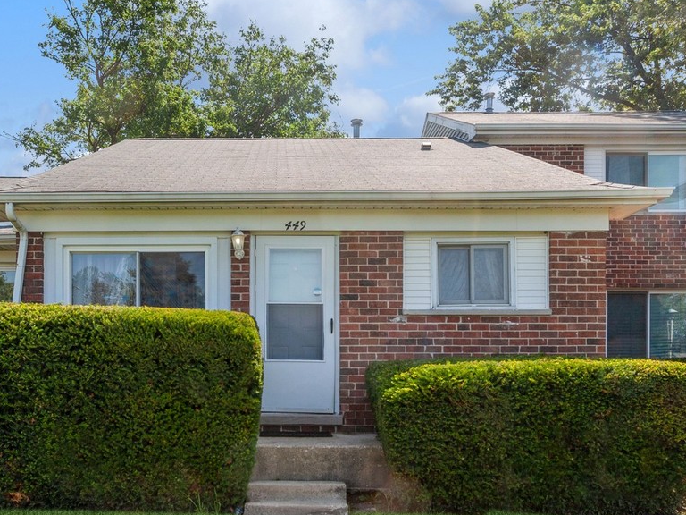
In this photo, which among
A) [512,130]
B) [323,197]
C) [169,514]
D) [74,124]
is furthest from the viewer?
[74,124]

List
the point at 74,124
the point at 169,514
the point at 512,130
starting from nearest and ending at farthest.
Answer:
the point at 169,514
the point at 512,130
the point at 74,124

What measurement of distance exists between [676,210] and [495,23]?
17810 millimetres

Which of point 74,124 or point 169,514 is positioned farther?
point 74,124

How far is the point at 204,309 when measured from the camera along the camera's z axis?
772 cm

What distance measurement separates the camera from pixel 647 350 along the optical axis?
43.6ft

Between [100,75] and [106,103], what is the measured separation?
3.38 ft

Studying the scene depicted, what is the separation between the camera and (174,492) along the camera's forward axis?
6.45 metres

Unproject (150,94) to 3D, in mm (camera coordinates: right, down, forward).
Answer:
(-6050, -5086, 25218)

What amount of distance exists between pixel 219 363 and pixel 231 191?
109 inches

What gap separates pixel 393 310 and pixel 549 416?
2762 mm

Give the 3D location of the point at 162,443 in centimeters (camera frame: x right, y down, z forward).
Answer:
(-150, 155, 642)

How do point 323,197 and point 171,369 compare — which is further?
point 323,197

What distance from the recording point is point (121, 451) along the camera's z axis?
6.43 metres

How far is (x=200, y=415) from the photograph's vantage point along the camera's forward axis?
6.47 meters

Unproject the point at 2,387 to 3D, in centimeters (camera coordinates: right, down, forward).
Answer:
(-281, 108, 644)

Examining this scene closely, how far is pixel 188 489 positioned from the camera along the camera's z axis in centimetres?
647

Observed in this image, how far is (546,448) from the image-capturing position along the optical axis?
21.1ft

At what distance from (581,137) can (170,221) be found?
25.8ft

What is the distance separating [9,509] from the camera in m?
6.37

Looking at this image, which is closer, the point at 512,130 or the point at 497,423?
the point at 497,423

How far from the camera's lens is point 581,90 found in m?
28.7

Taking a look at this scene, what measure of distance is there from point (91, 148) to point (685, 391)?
22405 mm
